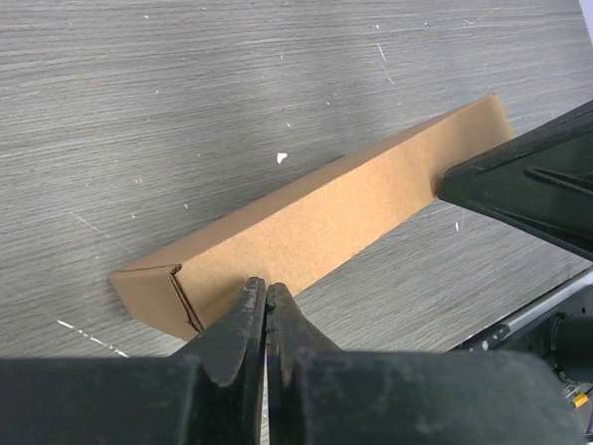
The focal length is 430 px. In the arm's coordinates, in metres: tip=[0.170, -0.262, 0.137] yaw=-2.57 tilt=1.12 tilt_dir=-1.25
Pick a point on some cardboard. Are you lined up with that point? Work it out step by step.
Cardboard: at (300, 229)
Where the gripper would land if it went straight down: (168, 305)
Offset right in the picture ≈ 0.017 m
Offset up in the picture ≈ 0.025 m
Picture right, in the arm's axes = (cos(yaw), sin(yaw)) = (cos(-2.57), sin(-2.57)) = (-0.841, -0.541)
Picture up, in the arm's axes = (-sin(yaw), cos(yaw)) = (0.541, -0.841)
Move = offset right × picture right + offset up × picture up = 0.017 × (-0.841, -0.541) + 0.025 × (0.541, -0.841) = (-0.001, -0.030) m
Goal = tip + move = (0.170, -0.262) + (-0.001, -0.030) = (0.169, -0.292) m
Length of the move = √((-0.001)² + (-0.030)²) = 0.030 m
Lined up (within 0.02 m)? 0.030 ≥ 0.02, so no
